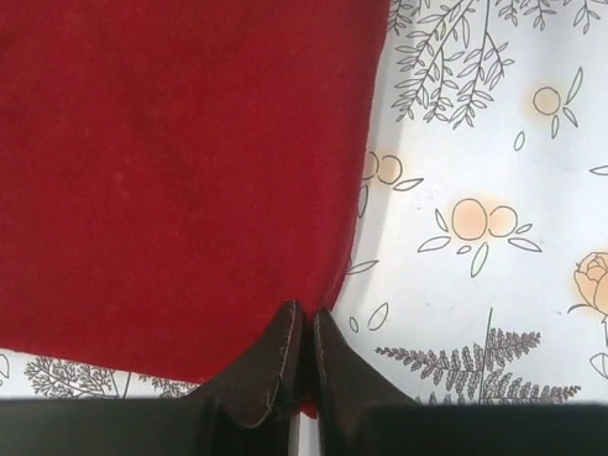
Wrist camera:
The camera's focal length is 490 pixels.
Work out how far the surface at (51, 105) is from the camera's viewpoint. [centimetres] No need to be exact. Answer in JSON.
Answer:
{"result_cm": 16}
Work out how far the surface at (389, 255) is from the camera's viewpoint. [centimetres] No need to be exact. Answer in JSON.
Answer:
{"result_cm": 15}
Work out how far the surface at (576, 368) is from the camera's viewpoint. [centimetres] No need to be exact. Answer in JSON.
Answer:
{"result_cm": 14}
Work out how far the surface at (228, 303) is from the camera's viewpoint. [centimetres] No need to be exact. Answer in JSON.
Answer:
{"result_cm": 15}
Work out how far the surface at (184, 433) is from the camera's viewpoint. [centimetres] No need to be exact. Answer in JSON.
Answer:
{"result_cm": 3}
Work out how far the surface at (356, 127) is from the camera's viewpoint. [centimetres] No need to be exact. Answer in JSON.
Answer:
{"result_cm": 15}
